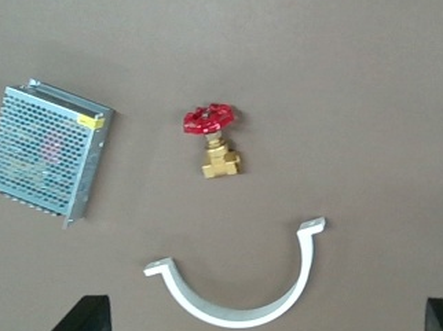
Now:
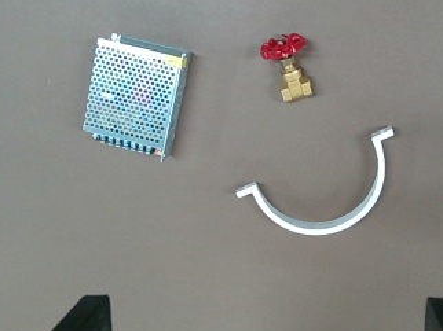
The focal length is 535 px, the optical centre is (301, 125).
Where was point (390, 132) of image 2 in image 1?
[320, 226]
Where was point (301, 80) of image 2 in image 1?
[227, 157]
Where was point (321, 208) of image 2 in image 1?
[239, 295]
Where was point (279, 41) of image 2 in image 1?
[206, 113]
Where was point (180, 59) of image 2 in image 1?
[94, 120]
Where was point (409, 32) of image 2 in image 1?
[354, 116]
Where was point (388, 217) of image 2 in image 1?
[312, 316]
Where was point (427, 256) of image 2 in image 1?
out of view
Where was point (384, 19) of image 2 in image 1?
[328, 100]
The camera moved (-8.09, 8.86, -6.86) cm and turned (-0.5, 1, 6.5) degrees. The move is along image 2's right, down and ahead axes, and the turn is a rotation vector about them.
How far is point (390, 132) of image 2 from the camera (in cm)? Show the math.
Same point in image 1: (320, 226)
Lens distortion: small
Corrected for the turn = (320, 226) rotated by (0.5, -1, -6.5) degrees = (322, 219)
Disparity in y = 219 − 132 = 87 px
Pixels from centre = 219 − 125 = 94 px
Depth = (focal length × move down − pixels from centre × move ahead) / disparity = (535 × 8.86 − 94 × (-6.86)) / 87 = (4740.1 − (-644.84)) / 87 = 5384.94 / 87 = 61.9 cm
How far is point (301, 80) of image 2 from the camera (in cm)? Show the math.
Same point in image 1: (227, 157)
Lens distortion: small
Corrected for the turn = (227, 157) rotated by (0.5, -1, -6.5) degrees = (221, 161)
Disparity in y = 161 − 80 = 81 px
Pixels from centre = 161 − 125 = 36 px
Depth = (focal length × move down − pixels from centre × move ahead) / disparity = (535 × 8.86 − 36 × (-6.86)) / 81 = (4740.1 − (-246.96)) / 81 = 4987.06 / 81 = 61.6 cm
